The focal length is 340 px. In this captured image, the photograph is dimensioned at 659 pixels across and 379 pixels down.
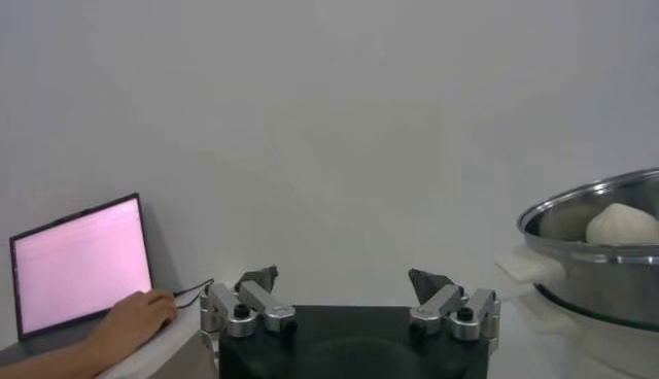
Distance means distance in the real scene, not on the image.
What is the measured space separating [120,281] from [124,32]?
0.542 meters

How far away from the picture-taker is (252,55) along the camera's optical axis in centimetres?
70.0

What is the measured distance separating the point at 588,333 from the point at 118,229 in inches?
32.85

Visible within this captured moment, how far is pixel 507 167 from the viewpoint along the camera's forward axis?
2.148 ft

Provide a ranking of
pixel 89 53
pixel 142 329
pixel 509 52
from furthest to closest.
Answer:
pixel 89 53, pixel 509 52, pixel 142 329

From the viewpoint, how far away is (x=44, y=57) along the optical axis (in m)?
0.765

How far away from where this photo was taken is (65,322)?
0.743 meters

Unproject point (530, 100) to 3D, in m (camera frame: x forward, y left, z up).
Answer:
(0.636, -0.378, 0.171)

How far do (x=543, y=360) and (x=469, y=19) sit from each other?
59.2 centimetres

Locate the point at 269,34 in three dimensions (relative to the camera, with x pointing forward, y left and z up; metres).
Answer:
(0.691, 0.127, 0.320)

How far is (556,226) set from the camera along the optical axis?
0.465m

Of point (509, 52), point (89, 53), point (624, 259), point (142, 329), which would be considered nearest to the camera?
point (624, 259)

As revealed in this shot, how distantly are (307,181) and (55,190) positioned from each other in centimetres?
61.8

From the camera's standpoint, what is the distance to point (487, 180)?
2.173 feet

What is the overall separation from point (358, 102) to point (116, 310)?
21.57 inches

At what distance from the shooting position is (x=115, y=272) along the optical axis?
2.404ft

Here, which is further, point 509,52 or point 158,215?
point 158,215

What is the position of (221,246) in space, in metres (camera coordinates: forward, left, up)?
(0.753, 0.243, -0.124)

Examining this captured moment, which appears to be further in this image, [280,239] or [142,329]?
[280,239]

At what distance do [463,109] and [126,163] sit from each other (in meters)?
0.741

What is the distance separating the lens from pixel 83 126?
773 millimetres

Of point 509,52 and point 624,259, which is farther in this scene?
point 509,52

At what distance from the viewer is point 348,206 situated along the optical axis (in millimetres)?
705
